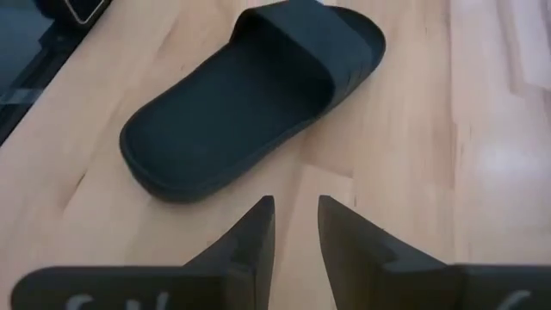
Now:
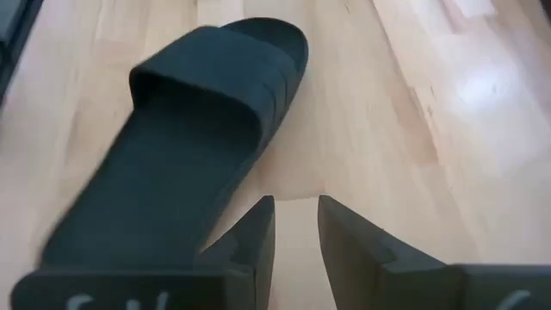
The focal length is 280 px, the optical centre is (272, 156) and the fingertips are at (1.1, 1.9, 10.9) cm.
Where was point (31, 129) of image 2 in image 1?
[134, 23]
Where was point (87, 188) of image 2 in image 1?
[164, 95]
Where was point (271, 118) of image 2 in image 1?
[341, 93]
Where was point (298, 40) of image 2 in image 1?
[379, 41]
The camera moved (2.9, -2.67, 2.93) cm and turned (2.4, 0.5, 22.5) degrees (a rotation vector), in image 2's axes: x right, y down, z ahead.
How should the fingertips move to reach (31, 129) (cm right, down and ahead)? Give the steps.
Same point in image 1: (134, 23)
Lens distortion: small
Corrected for the turn = (134, 23) rotated by (-2.4, -0.5, -22.5) degrees = (95, 98)
Parallax in x = 95 - 31 = 64 px
Pixels from centre = 95 - 272 = -177 px
Depth = (focal length * move right - pixels from centre * move ahead) / parallax = (280 * 2.9 - (-177) * 2.93) / 64 = (812 - (-518.61)) / 64 = 1330.61 / 64 = 20.8 cm
Right of the camera: about -18.2 cm
Down from the camera: about -2.0 cm
From the fingertips = (right, down, depth) - fingertips = (-18.2, -2.0, 20.8) - (1.1, 1.9, 10.9) = (-19.3, -3.9, 9.9) cm
Between the fingers? no
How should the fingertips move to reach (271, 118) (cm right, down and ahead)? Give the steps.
Same point in image 1: (341, 93)
Lens distortion: small
Corrected for the turn = (341, 93) rotated by (-2.4, -0.5, -22.5) degrees = (311, 84)
Parallax in x = 311 - 271 = 40 px
Pixels from centre = 311 - 272 = 39 px
Depth = (focal length * move right - pixels from centre * move ahead) / parallax = (280 * 2.9 - 39 * 2.93) / 40 = (812 - 114.27) / 40 = 697.73 / 40 = 17.4 cm
Right of the camera = (x - centre x) * depth / focal length = (271 - 272) * 17.4 / 280 = -0.1 cm
Down from the camera = (y - centre y) * depth / focal length = (118 - 156) * 17.4 / 280 = -2.4 cm
From the fingertips = (right, down, depth) - fingertips = (-0.1, -2.4, 17.4) - (1.1, 1.9, 10.9) = (-1.2, -4.3, 6.5) cm
Between the fingers? no
